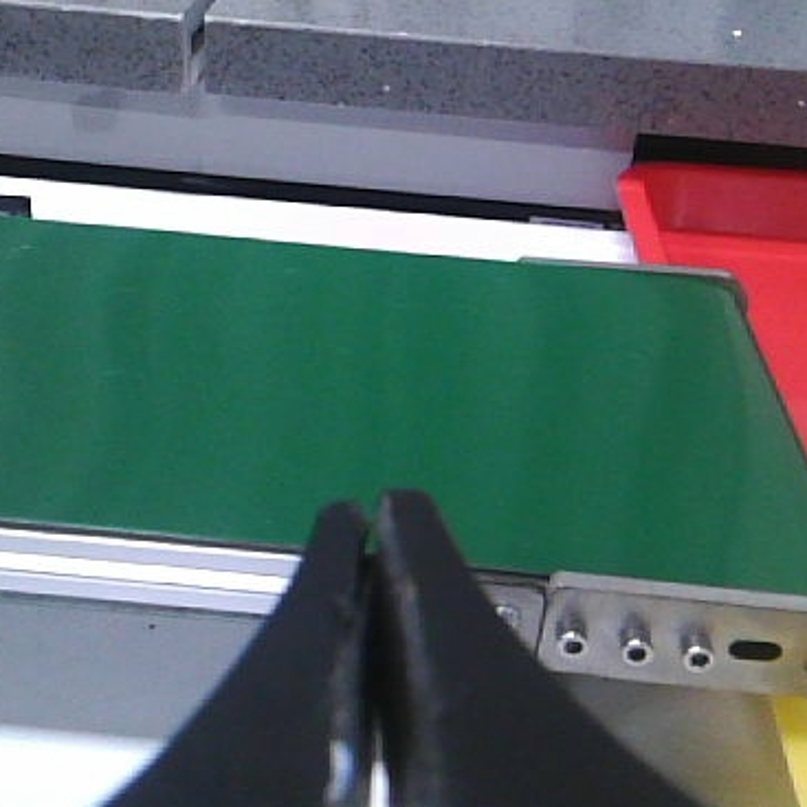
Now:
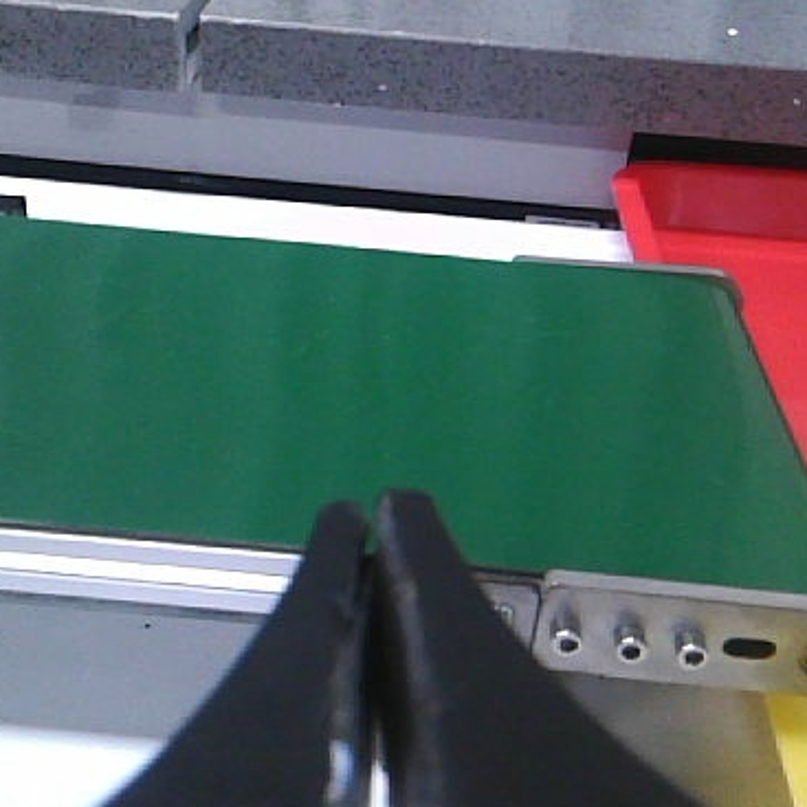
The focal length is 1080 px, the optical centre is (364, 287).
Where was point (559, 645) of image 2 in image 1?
[564, 647]
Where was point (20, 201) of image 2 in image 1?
[25, 201]
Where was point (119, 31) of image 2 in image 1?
[123, 32]
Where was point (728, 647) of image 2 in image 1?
[735, 649]
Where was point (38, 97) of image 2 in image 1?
[41, 98]
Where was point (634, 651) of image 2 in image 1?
[640, 654]
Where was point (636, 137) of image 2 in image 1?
[640, 138]
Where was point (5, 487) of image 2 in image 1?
[7, 487]
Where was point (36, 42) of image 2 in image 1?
[39, 43]
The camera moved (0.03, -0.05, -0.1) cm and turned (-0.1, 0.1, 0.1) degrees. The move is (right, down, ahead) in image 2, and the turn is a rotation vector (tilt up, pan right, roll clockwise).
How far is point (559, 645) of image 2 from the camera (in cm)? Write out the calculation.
Match in image 1: (564, 647)
Lens distortion: small
Without the rotation = (564, 647) rotated by (0.1, -0.1, -0.1) degrees = (563, 644)
Shift in x = 563 - 559 = 4 px, too small to triangulate
Depth ≈ 25.2 cm
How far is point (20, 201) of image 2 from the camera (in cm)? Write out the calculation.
Match in image 1: (25, 201)
Lens distortion: small
Without the rotation = (25, 201) rotated by (0.1, -0.1, -0.1) degrees = (23, 200)
Shift in x = 23 - 20 = 3 px, too small to triangulate
Depth ≈ 53.2 cm
